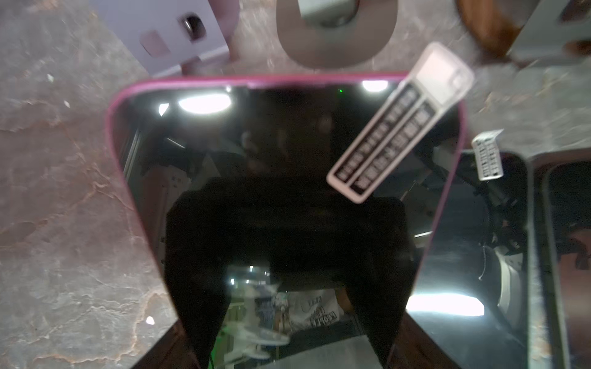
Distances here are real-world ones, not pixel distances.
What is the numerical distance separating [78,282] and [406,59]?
0.29 m

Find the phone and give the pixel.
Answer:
[287, 144]

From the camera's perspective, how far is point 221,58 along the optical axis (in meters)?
0.16

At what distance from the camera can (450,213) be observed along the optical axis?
4.78 inches

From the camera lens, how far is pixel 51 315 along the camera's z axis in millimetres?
171

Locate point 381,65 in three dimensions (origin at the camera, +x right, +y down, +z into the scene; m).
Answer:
(0.059, -0.074, 0.139)

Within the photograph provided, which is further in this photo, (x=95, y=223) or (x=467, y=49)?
(x=95, y=223)

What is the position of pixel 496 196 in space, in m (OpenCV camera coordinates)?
(0.115, 0.007, 0.117)

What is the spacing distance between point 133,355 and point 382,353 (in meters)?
0.19

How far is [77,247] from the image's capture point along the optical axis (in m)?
0.17

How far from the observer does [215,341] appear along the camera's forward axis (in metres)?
0.08

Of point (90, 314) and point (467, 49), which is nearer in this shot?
point (467, 49)

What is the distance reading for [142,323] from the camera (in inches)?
6.21

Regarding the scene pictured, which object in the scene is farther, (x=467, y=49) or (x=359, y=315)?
(x=467, y=49)

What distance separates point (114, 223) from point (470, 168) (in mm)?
251

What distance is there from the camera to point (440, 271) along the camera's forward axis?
128 millimetres

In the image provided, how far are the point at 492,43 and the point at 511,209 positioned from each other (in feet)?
0.31

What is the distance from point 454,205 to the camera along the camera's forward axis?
0.396ft
